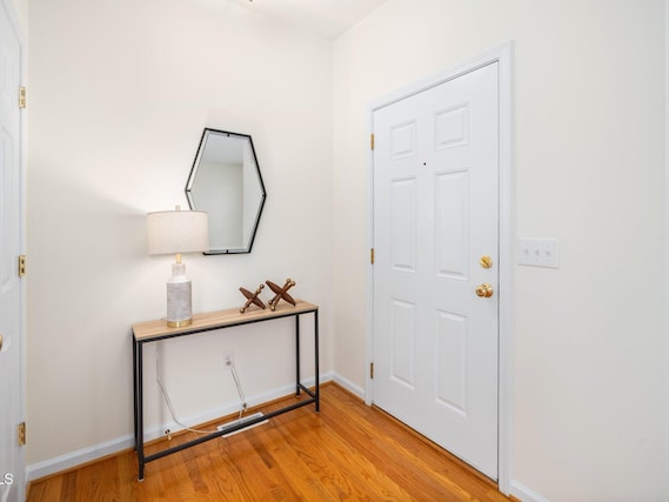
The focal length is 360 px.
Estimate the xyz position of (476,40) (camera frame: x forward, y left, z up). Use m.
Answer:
(1.76, -0.71, 1.05)

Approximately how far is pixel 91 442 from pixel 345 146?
2384 millimetres

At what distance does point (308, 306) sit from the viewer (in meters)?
2.47

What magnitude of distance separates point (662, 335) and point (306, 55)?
267 centimetres

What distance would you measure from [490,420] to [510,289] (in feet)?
2.18

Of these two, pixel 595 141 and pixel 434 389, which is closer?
pixel 595 141

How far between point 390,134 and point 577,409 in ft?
5.74

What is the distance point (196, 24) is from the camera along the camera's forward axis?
2243 mm

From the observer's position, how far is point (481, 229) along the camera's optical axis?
1.76 meters

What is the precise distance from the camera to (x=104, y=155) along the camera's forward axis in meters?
1.98

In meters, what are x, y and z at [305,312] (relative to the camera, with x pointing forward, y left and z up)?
(2.39, 0.19, -0.40)

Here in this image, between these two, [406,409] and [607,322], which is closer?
[607,322]

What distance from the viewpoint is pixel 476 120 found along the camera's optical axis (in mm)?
1759

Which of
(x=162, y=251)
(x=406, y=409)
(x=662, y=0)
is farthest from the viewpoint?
(x=406, y=409)

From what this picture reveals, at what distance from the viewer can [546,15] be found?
4.86 ft

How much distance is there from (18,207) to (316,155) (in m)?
1.77

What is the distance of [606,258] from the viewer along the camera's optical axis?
1324 mm

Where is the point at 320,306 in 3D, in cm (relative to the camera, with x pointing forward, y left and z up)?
(283, 11, -43)

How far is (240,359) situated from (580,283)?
2022 millimetres

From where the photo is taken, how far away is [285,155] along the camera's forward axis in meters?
2.62

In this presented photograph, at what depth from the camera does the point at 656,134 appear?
1188 mm

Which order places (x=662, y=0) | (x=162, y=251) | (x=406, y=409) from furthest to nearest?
1. (x=406, y=409)
2. (x=162, y=251)
3. (x=662, y=0)

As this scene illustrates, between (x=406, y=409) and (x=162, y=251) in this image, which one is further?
(x=406, y=409)
